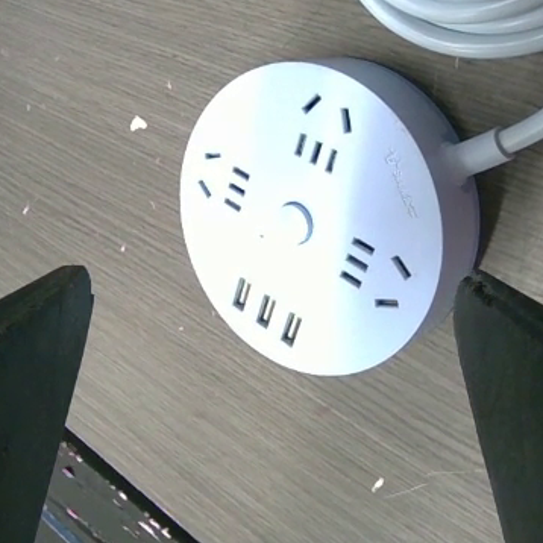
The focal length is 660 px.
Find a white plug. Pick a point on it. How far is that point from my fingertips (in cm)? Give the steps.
Where the fingertips would meet: at (266, 282), depth ~ 14.9 cm
White plug: at (329, 205), depth ~ 21.2 cm
Ahead = object depth - fingertip depth = 21.2 - 14.9 = 6.3 cm
Right of the fingertips ~ 1.9 cm
Down from the fingertips ~ -1.7 cm
Total distance = sqrt(ahead**2 + right**2 + down**2) = sqrt(6.3**2 + 1.9**2 + (-1.7)**2) = 6.8 cm
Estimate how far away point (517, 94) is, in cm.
20.2
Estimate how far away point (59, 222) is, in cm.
34.7
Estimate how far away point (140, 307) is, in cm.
32.2
